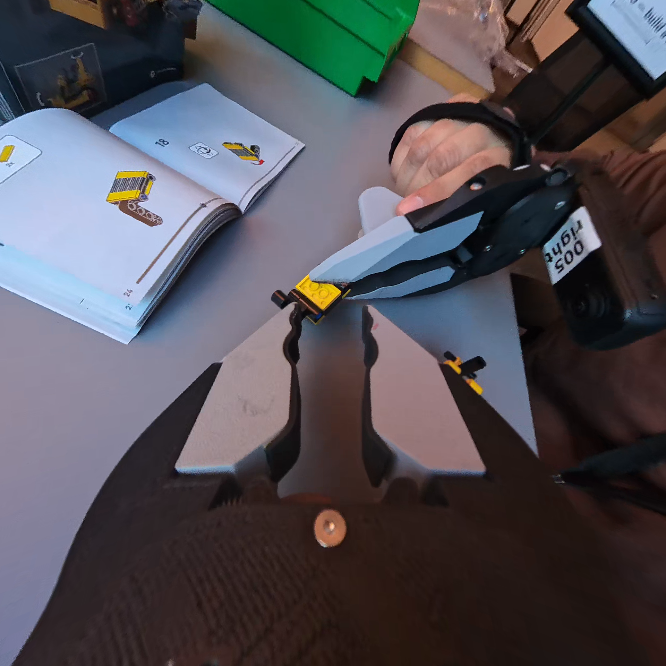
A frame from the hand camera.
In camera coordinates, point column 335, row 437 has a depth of 0.16m.
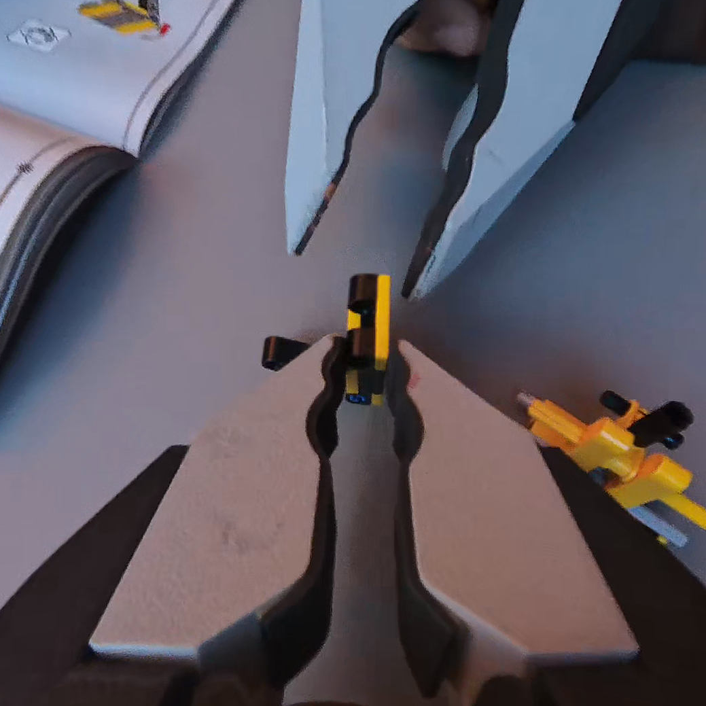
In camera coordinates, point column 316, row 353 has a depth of 0.12m.
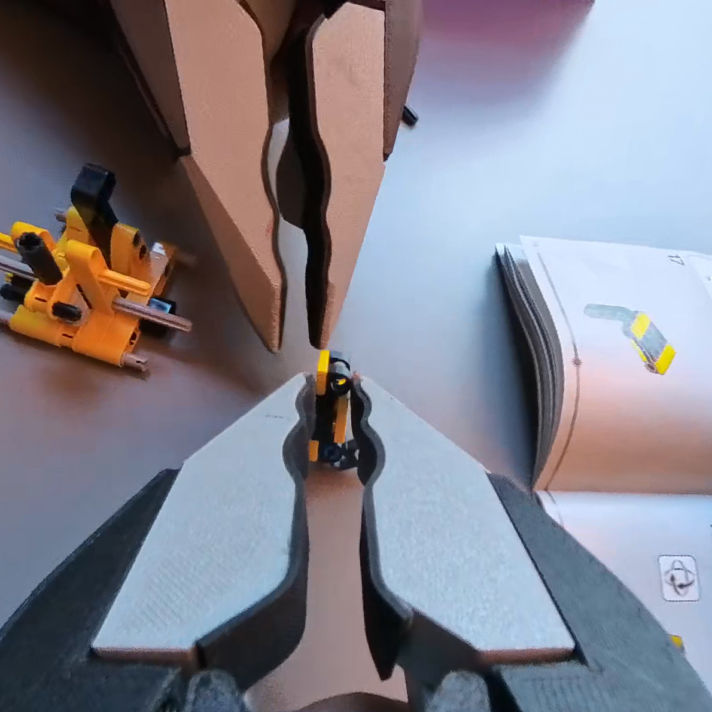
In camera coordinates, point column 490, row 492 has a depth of 0.09m.
